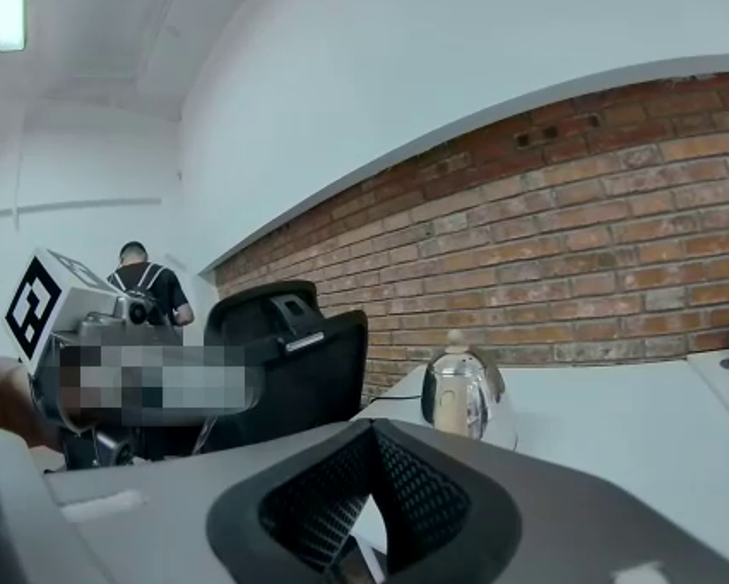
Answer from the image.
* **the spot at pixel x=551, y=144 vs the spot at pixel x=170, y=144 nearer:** The spot at pixel x=551, y=144.
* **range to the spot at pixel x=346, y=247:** 106.4 cm.
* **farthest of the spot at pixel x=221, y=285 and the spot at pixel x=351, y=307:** The spot at pixel x=221, y=285.
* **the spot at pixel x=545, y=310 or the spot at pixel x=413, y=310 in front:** The spot at pixel x=545, y=310.
